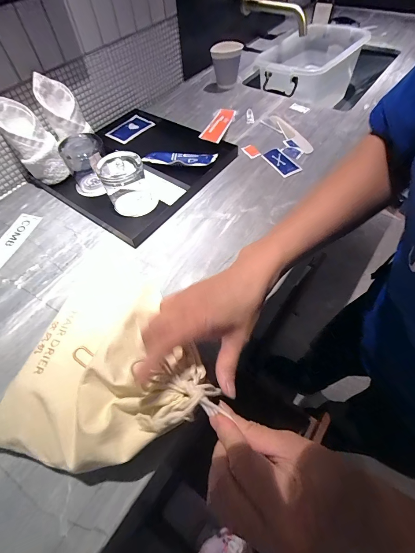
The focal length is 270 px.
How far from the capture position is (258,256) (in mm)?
279

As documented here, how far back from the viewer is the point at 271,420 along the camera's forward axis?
85.0 centimetres

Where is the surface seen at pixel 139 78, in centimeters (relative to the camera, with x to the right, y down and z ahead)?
(-18.4, -54.1, 73.9)

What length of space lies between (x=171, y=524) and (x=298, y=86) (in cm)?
127.9

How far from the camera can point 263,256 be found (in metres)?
0.275

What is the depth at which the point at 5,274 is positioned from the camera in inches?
18.13

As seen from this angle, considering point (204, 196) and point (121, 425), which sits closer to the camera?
point (121, 425)

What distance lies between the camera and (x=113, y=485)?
0.957 ft

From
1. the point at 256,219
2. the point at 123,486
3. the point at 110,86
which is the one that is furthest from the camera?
the point at 110,86

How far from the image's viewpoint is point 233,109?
0.724 meters

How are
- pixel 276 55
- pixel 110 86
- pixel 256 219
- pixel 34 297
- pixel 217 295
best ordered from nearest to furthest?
pixel 217 295
pixel 34 297
pixel 256 219
pixel 110 86
pixel 276 55

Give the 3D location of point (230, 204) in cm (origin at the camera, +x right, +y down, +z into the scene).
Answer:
(4.3, -13.7, 51.2)

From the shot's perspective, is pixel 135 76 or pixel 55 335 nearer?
pixel 55 335

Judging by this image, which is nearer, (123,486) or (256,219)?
(123,486)

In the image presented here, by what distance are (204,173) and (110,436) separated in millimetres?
455

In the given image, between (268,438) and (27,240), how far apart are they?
515 millimetres

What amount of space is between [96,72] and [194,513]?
1145 mm

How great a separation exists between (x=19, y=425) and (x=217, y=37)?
1.497 metres

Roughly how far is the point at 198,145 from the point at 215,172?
0.081 metres

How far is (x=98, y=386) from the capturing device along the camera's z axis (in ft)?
0.897

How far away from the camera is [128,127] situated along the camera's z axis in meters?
0.691

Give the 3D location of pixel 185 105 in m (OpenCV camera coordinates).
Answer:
(-0.062, -0.478, 0.760)

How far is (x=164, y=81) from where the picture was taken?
2.629 feet
